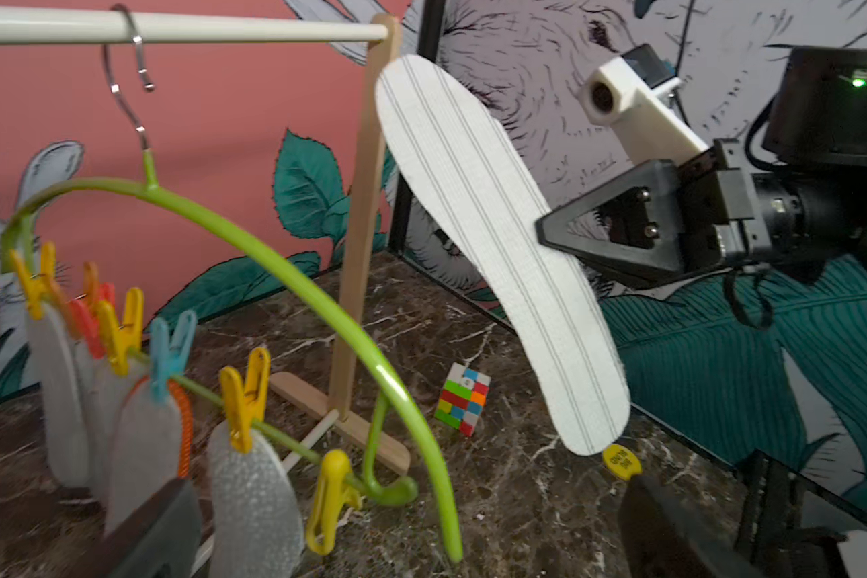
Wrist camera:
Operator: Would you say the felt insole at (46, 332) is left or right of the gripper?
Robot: left
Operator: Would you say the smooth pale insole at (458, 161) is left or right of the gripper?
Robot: right
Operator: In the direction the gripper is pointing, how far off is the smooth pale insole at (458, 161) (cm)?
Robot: 20.3 centimeters
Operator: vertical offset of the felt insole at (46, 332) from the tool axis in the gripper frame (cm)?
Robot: down: 13.3 centimeters
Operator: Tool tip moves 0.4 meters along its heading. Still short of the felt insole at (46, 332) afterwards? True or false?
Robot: false
